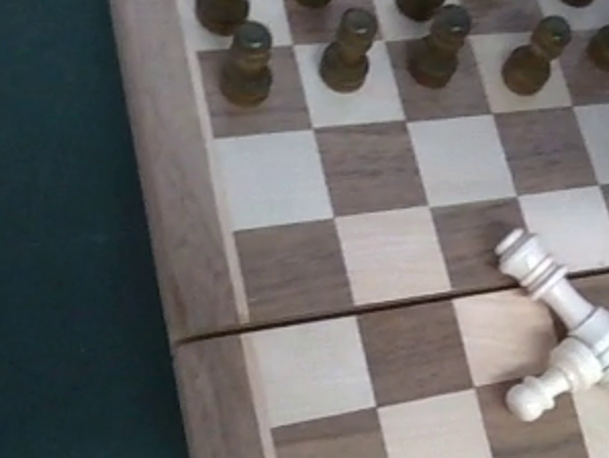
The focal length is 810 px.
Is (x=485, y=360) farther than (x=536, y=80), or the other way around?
(x=536, y=80)

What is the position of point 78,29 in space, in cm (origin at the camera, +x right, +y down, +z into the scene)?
(-7.4, -6.5, 28.1)

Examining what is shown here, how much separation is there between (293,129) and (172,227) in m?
0.05

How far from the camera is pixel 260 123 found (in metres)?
0.25

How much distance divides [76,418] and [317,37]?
0.457ft

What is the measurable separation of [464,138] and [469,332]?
0.07 m

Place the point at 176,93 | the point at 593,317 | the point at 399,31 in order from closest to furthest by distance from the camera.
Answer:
the point at 593,317, the point at 176,93, the point at 399,31

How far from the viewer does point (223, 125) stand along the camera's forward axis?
0.25 m

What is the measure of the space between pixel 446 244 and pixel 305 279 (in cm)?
4.6

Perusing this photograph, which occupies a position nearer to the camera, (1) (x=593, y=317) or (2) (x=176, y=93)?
(1) (x=593, y=317)

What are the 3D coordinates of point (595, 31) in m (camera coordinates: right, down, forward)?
(0.104, -0.070, 0.288)

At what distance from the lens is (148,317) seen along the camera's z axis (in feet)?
0.81

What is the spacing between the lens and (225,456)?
0.21m

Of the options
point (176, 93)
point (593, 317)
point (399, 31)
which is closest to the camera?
point (593, 317)

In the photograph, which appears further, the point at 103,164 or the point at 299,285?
the point at 103,164

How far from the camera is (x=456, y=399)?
0.23 m

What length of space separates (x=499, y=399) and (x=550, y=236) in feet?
0.19

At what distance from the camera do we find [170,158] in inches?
9.50

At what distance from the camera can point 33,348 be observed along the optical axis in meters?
0.24

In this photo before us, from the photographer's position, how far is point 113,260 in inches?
9.95

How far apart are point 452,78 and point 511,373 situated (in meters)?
0.10

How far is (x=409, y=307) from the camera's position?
0.23 metres

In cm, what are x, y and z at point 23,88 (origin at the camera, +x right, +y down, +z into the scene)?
(-8.9, -4.4, 27.0)
